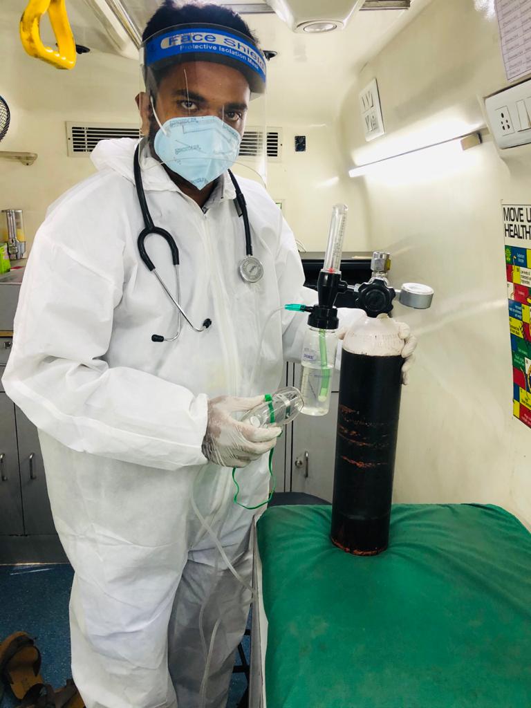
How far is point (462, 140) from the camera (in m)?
1.562
